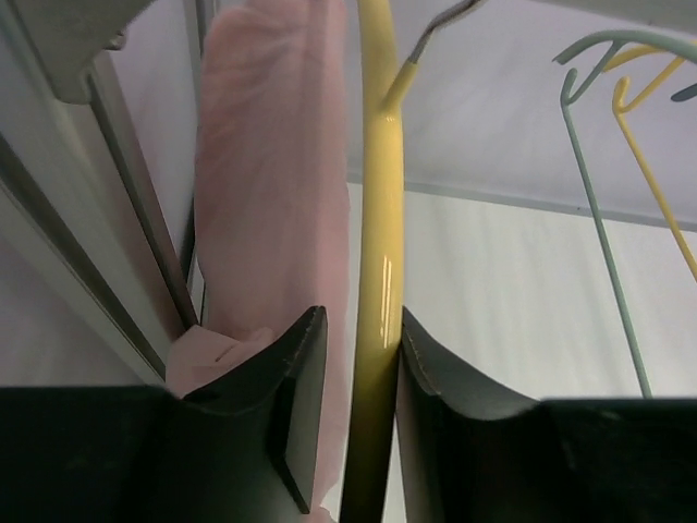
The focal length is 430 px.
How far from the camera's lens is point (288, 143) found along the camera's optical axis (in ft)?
0.66

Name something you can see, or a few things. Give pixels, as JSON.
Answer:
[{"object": "hanger", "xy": [373, 316]}]

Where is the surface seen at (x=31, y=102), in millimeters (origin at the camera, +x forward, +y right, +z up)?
(86, -66, 32)

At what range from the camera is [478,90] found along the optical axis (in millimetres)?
540

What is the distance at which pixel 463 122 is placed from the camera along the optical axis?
0.58 m

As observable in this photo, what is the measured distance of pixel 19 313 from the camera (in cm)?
17.4

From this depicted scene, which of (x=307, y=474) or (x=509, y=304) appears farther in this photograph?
(x=509, y=304)

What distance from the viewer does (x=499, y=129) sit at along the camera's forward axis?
0.59 meters

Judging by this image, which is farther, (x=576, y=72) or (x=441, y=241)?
(x=441, y=241)

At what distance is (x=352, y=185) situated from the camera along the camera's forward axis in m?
0.65

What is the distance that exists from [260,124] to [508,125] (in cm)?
48.3

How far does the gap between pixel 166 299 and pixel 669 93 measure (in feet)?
2.14

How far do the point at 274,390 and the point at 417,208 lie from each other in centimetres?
60.0

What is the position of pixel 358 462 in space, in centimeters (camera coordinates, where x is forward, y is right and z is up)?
(9.7, 0.1, -4.6)

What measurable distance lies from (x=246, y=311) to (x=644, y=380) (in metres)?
0.63

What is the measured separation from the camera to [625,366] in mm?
602

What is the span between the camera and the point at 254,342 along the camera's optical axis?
0.571 feet

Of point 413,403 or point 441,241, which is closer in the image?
point 413,403
